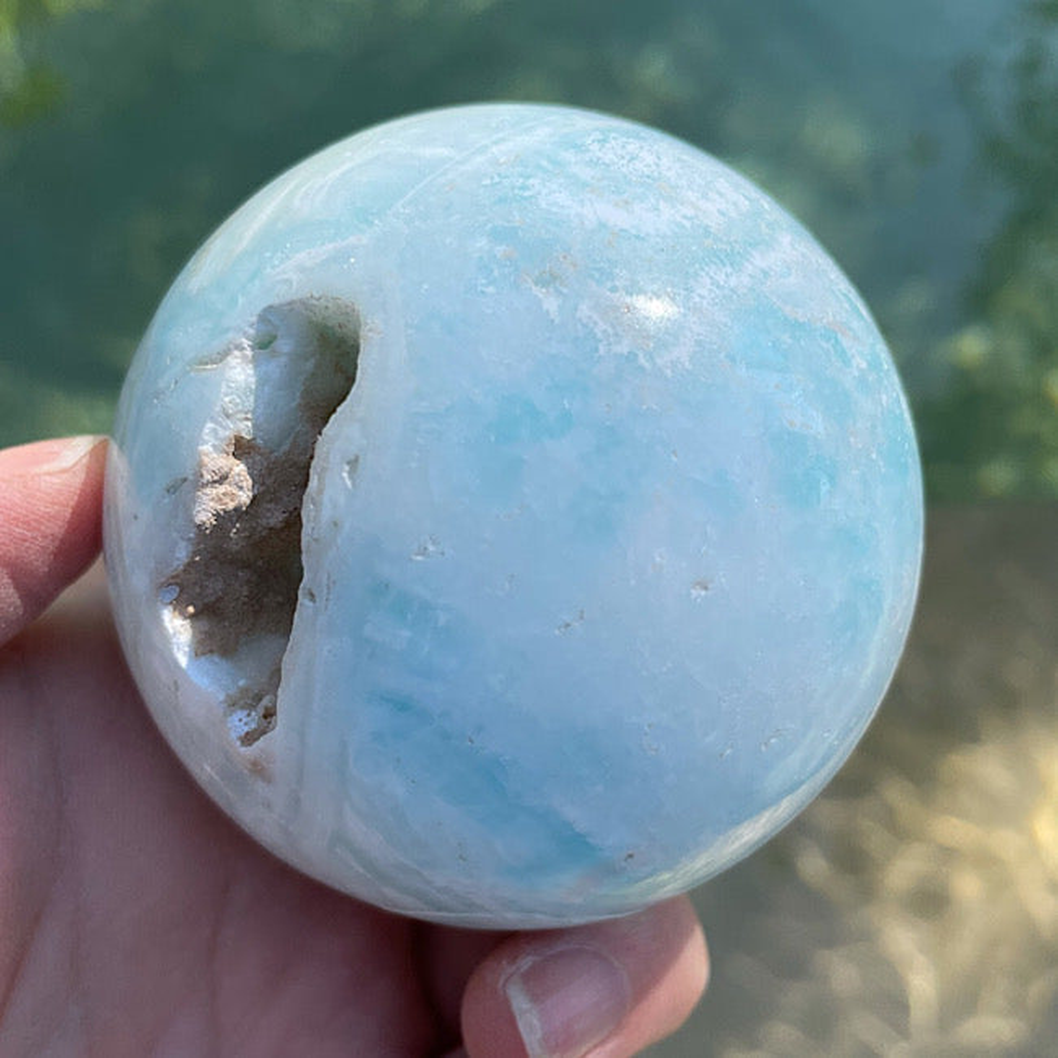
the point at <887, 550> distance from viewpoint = 156 mm
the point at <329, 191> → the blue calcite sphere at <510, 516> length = 35 mm
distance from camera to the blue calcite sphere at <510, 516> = 140 mm
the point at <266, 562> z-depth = 158 mm
